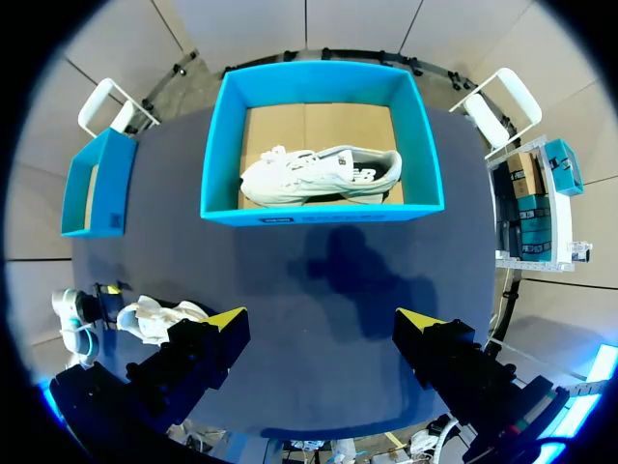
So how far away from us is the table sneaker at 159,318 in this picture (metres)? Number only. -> 0.298
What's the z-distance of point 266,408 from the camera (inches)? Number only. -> 15.0
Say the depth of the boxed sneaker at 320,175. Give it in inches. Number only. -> 11.8
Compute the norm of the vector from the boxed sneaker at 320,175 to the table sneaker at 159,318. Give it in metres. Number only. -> 0.426
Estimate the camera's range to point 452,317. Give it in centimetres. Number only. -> 41.0
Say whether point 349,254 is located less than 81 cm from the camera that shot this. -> yes
